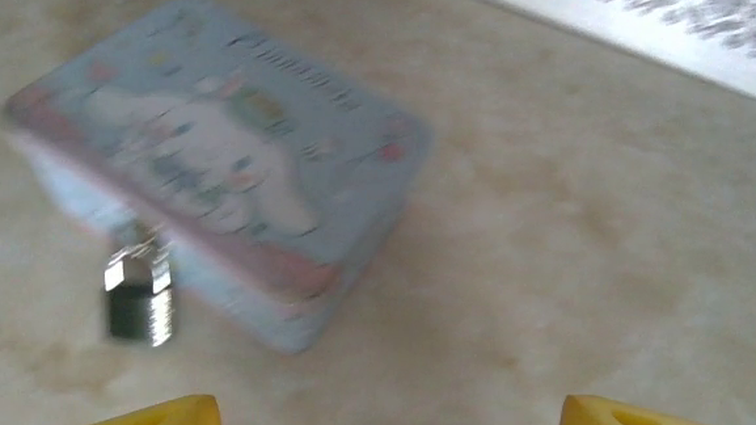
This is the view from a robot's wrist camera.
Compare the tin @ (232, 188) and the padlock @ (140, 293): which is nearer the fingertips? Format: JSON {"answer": "tin"}
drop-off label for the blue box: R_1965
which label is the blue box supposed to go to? R_1965
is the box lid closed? Yes, it's closed.
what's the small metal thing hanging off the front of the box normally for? It's a padlock, used to keep something locked shut.
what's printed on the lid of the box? A white cartoon character with long floppy ears and blue eyes.
